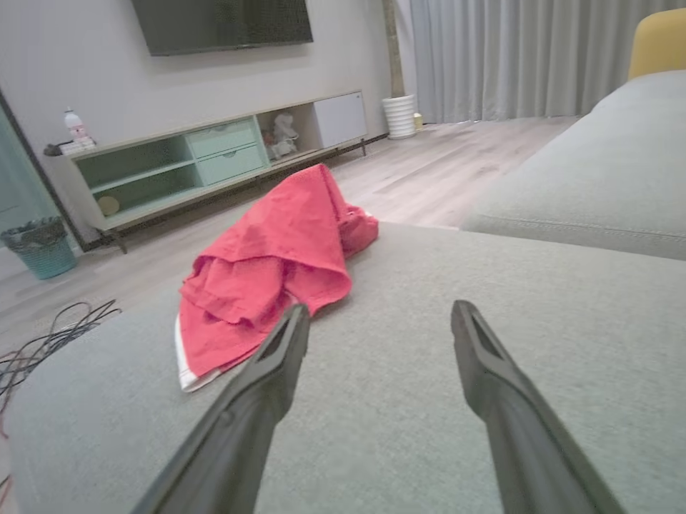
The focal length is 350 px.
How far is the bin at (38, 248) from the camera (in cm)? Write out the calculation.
Physical size ≈ 27.7 cm
Edge pixels: (28, 222), (49, 277)
Apparent size = √((49 - 28)² + (277 - 222)²) = 59 px
Depth = focal length · physical size / apparent size = 350 · 27.7 / 59 = 164.3 cm
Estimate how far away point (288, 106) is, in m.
2.390
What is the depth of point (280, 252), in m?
0.320
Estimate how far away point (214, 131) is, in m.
1.978
